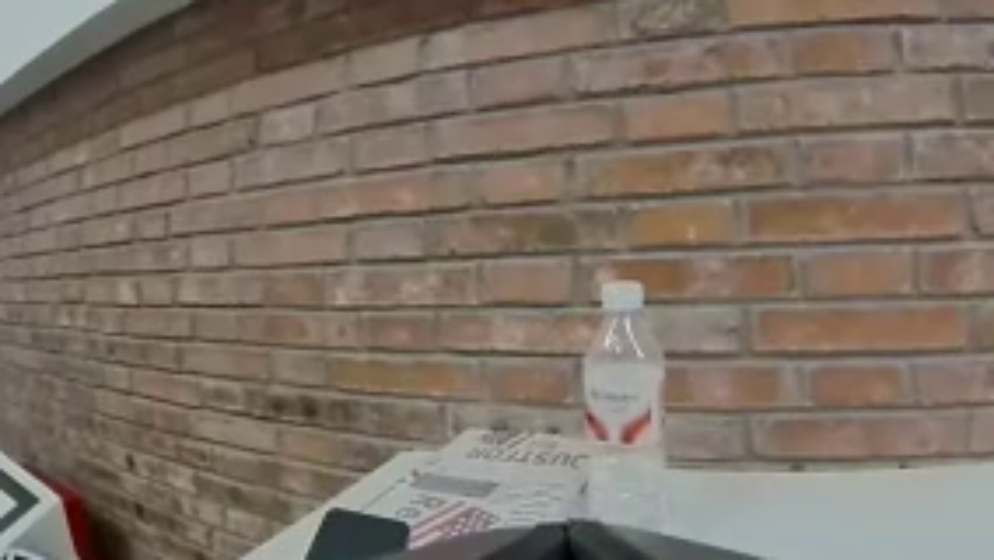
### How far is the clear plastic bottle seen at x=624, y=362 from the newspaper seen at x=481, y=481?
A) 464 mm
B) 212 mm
B)

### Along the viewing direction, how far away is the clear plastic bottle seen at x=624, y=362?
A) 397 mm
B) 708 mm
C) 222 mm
A)

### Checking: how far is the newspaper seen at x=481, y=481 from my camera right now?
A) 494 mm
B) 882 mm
A)

